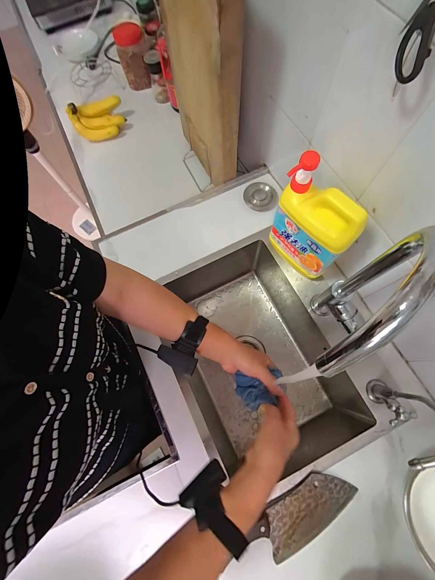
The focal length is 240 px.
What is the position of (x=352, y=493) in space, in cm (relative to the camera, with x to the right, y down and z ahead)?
(24.7, 37.1, 43.9)

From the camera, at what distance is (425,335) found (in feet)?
1.407

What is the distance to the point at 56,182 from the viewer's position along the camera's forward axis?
116.7 centimetres

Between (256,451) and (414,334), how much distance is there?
0.363 metres

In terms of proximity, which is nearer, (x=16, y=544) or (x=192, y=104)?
(x=16, y=544)

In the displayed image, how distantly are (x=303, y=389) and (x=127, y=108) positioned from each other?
113.8 cm

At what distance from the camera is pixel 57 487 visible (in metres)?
0.235

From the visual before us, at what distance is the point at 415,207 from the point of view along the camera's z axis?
0.368 m

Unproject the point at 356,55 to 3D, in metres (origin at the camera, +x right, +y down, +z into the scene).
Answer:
(0.187, -0.315, 0.323)

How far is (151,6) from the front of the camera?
0.832 metres

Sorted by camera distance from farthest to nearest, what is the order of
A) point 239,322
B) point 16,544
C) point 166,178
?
point 166,178
point 239,322
point 16,544

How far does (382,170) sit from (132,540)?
736 mm

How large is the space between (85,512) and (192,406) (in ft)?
0.891

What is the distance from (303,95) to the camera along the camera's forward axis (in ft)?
1.490

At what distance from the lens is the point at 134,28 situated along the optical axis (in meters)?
0.784

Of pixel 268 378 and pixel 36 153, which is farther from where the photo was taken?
pixel 36 153

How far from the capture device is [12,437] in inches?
7.85

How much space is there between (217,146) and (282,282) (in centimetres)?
35.9

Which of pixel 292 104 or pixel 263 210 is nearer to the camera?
pixel 292 104

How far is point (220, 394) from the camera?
26.89 inches

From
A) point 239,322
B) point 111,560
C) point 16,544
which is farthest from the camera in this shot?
point 239,322

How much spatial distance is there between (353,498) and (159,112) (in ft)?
3.993

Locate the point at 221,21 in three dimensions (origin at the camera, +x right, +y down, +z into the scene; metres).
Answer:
(0.006, -0.378, 0.339)
